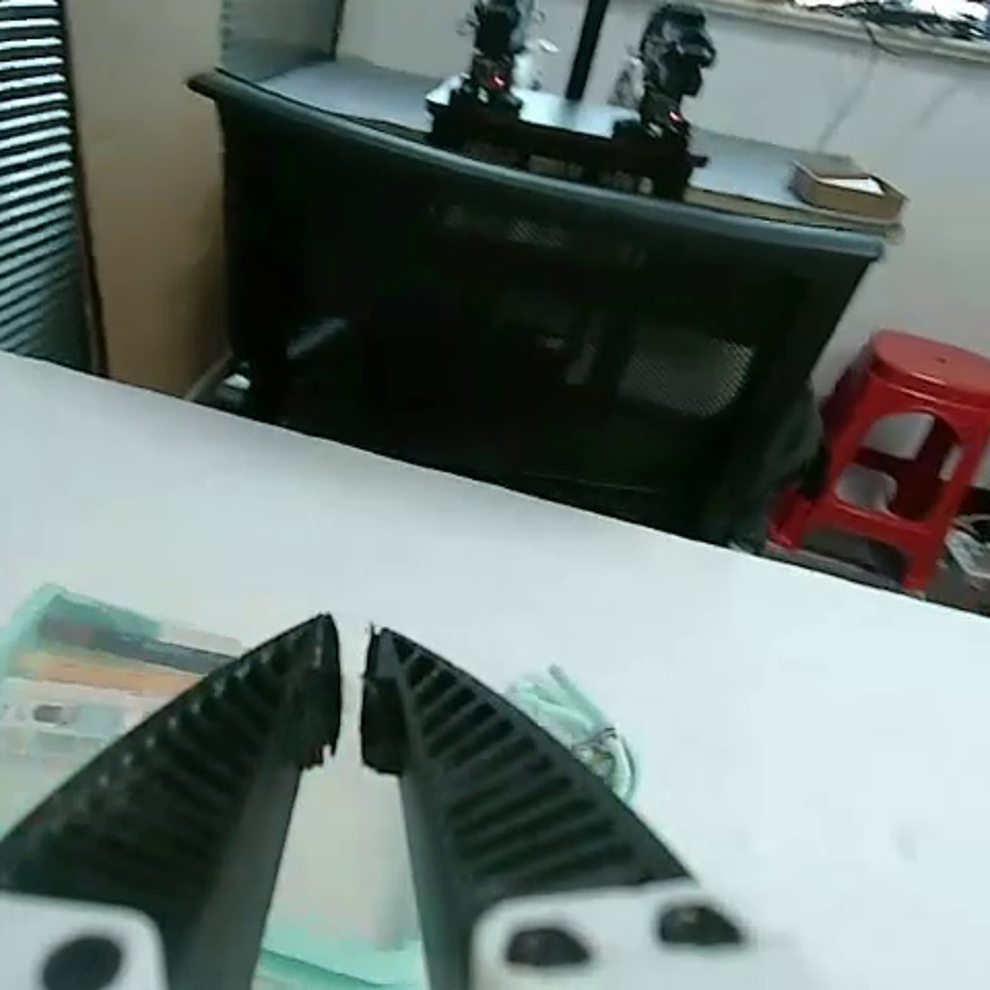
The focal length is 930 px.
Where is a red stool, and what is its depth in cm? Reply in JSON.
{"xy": [906, 372], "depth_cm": 158.7}
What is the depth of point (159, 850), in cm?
9.0
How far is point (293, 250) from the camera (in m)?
0.677
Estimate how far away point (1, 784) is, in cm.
35.8
